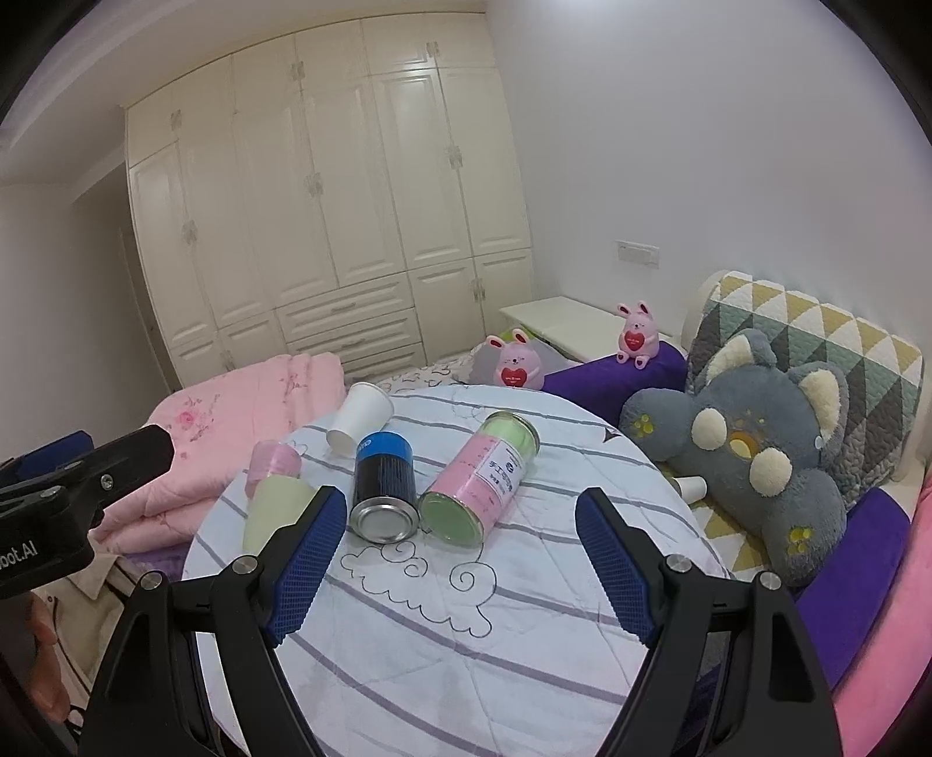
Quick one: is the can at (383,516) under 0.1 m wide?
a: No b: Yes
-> b
